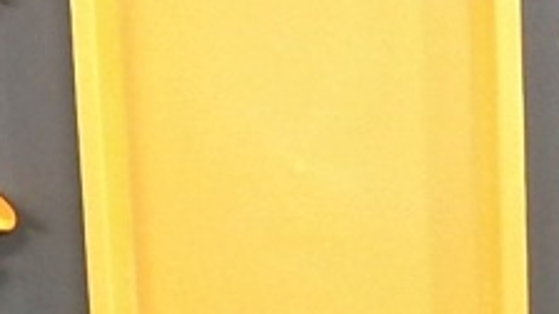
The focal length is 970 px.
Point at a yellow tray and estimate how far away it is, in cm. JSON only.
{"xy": [298, 160], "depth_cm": 60.5}
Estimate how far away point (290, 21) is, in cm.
59.8
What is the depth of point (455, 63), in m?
0.592
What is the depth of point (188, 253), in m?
0.616
